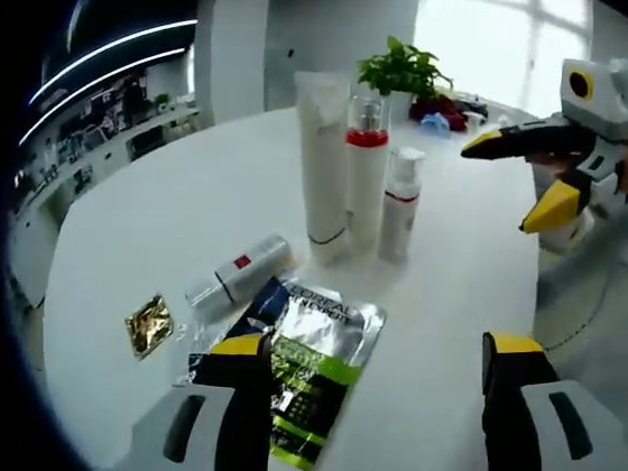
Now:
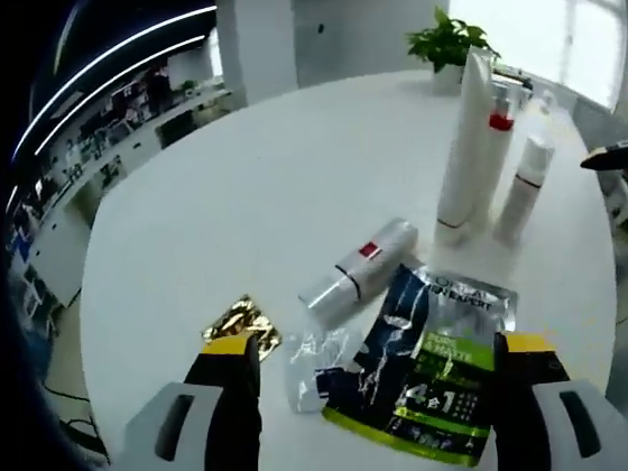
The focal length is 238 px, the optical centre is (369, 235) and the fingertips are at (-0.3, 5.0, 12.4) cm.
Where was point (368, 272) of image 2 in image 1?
[236, 280]
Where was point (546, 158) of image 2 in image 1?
[416, 169]
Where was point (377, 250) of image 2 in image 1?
[250, 262]
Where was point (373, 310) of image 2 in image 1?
[241, 312]
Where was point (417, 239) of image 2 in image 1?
[292, 254]
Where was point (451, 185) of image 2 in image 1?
[308, 202]
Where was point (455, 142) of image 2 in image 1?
[301, 160]
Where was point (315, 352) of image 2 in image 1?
[191, 341]
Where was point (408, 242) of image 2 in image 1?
[281, 257]
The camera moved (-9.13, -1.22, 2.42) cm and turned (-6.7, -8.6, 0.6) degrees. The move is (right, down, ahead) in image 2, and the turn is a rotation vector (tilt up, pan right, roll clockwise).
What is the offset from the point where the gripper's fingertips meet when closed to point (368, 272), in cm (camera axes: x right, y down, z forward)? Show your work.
Match in image 1: (236, 280)
Lens distortion: too large to triangulate
Depth ≈ 18.7 cm
Right of the camera = (x − centre x) × depth / focal length = (368 − 369) × 18.7 / 238 = -0.1 cm
Down from the camera = (y − centre y) × depth / focal length = (272 − 235) × 18.7 / 238 = 2.9 cm
Offset = (right, down, depth) − fingertips = (-0.1, 2.9, 18.7) − (-0.3, 5.0, 12.4) = (0.2, -2.1, 6.3) cm
Would closing now pinch that exact spot? no
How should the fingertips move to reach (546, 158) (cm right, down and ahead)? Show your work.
Match in image 1: (416, 169)
Lens distortion: too large to triangulate
Depth ≈ 16.2 cm
Right of the camera ≈ 15.9 cm
Down from the camera ≈ -6.9 cm
Offset = (right, down, depth) − fingertips = (15.9, -6.9, 16.2) − (-0.3, 5.0, 12.4) = (16.2, -11.9, 3.8) cm
Would closing now pinch that exact spot? no
